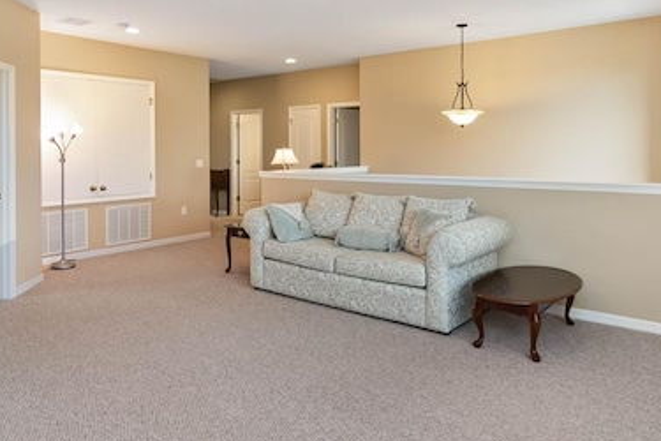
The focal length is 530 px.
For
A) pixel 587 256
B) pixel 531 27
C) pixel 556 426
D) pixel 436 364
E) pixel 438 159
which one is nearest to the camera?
pixel 556 426

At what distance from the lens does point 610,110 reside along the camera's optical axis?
576 centimetres

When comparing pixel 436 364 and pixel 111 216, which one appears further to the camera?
pixel 111 216

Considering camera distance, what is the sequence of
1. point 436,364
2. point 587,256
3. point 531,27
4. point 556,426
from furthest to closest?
point 531,27 > point 587,256 > point 436,364 > point 556,426

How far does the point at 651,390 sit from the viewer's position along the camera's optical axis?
121 inches

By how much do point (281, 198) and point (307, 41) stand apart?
1985 mm

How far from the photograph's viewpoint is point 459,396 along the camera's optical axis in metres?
3.01

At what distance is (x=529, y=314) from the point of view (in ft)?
11.2

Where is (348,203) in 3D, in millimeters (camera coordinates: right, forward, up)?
(168, 5148, 178)

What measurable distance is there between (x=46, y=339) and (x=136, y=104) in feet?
12.7

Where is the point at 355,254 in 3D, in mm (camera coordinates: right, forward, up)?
(199, 4401, -264)

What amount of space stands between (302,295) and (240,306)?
21.1 inches

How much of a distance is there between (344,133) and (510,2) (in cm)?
436

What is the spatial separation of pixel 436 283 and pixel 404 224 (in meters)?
0.89

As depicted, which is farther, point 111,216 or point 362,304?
point 111,216

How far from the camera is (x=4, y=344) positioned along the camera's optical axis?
147 inches

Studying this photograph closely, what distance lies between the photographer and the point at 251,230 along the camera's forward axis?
199 inches

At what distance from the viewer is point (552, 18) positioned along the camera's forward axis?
542 cm

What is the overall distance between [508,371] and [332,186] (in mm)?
2871

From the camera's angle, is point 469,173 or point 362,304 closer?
point 362,304

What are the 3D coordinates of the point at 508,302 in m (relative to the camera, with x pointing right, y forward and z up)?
(1.11, 3.42, -0.50)

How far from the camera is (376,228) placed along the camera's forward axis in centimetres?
472

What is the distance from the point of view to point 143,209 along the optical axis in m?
7.13
